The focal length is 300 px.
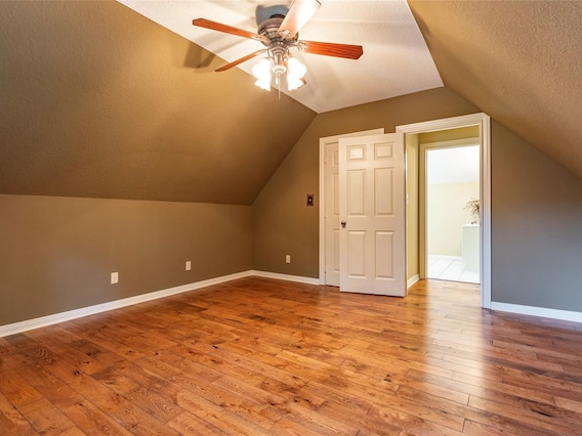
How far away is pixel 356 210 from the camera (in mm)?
4107

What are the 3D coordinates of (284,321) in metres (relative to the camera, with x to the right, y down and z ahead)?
(-0.06, 1.04, 3.00)

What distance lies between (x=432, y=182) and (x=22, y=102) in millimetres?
7897

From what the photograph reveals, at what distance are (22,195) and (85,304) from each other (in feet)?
4.06

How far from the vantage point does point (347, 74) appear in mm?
3245

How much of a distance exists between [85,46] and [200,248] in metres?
2.84

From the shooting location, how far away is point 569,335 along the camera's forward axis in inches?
101

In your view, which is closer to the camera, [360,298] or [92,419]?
[92,419]

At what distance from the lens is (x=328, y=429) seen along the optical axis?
1.47 m

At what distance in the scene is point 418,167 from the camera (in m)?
4.73

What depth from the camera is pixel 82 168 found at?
2970 millimetres

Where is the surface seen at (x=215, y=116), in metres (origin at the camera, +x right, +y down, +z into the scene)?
(-0.86, -1.17, 3.45)

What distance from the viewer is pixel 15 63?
2.06 metres

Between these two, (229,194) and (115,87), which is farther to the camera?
(229,194)

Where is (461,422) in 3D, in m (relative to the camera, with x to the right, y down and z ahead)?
(0.87, 1.04, 1.51)

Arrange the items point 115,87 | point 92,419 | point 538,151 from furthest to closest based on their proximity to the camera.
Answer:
point 538,151 → point 115,87 → point 92,419

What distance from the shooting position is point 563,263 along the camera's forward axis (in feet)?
9.68

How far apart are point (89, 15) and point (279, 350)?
2.74 meters

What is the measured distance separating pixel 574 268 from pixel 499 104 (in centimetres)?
180

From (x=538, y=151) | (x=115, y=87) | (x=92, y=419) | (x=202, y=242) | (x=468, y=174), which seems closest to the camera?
(x=92, y=419)

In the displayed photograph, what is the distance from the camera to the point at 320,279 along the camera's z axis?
4565 millimetres

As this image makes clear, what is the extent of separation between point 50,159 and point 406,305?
389 centimetres

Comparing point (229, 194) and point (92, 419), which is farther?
point (229, 194)
